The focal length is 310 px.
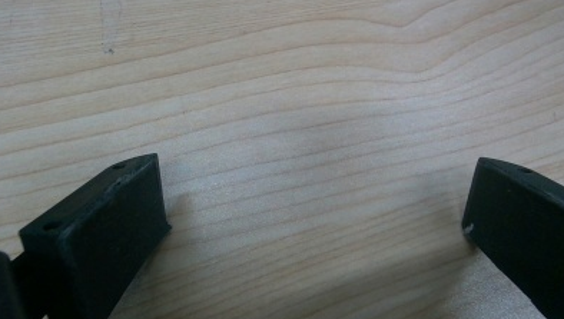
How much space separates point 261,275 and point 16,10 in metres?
0.15

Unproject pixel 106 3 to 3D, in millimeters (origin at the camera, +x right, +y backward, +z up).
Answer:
(-77, -136, 69)

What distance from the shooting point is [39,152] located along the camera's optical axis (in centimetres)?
10.6

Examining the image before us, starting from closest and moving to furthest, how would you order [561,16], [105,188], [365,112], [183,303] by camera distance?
[105,188]
[183,303]
[365,112]
[561,16]

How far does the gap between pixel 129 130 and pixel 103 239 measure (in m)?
0.06

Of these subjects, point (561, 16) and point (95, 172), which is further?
point (561, 16)

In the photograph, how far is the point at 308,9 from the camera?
0.440 ft

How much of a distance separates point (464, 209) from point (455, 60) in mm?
62

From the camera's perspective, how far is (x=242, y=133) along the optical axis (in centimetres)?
10.9

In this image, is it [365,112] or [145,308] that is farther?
[365,112]

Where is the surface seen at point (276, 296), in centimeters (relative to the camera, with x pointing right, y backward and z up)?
(-0.1, -8.7, -3.8)

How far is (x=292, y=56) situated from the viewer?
0.405ft

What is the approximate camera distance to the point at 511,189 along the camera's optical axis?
0.231ft

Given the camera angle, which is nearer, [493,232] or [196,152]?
[493,232]

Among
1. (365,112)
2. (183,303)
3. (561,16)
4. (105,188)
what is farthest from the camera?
(561,16)

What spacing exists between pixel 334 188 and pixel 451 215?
37mm

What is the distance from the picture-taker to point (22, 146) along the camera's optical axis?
4.21 inches

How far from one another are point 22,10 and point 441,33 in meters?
0.18

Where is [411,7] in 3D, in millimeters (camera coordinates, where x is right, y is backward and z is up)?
(57, -135, 67)

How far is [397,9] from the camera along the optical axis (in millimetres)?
134

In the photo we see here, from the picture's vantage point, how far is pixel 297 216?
0.316 ft

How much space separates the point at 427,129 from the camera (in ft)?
0.36

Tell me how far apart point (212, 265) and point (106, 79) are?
0.270 ft
